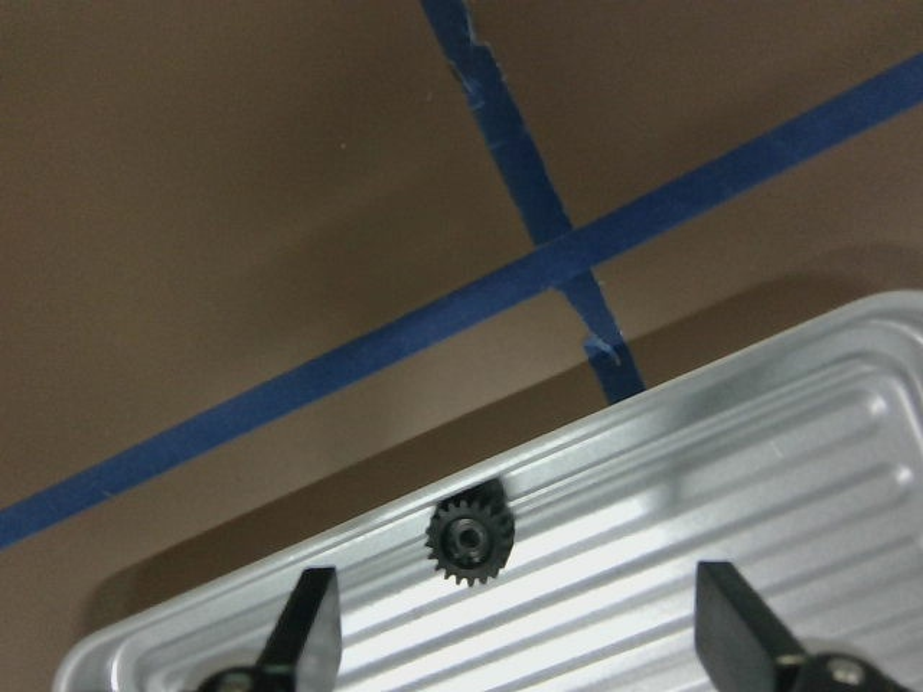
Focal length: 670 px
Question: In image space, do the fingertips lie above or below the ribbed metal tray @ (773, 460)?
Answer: Below.

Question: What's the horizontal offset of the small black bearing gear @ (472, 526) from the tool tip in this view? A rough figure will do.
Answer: 0.01 metres left.

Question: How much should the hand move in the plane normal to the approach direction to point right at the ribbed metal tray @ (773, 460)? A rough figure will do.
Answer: 0.06 metres right and 0.03 metres up.

